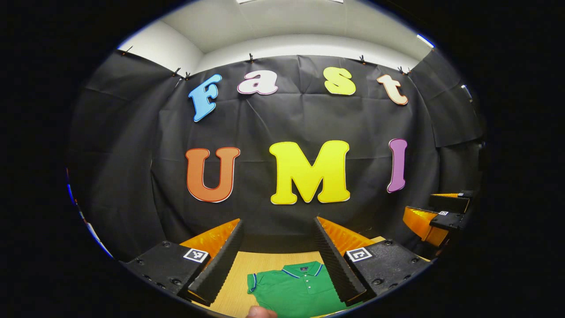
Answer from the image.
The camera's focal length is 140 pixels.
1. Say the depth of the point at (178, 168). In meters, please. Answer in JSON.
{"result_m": 0.572}
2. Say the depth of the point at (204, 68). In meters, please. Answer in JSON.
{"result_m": 0.782}
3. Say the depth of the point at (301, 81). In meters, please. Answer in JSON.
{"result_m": 0.703}
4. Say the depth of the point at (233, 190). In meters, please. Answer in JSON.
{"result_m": 0.567}
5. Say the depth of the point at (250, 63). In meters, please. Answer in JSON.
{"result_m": 0.747}
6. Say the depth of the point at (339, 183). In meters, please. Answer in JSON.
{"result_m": 0.561}
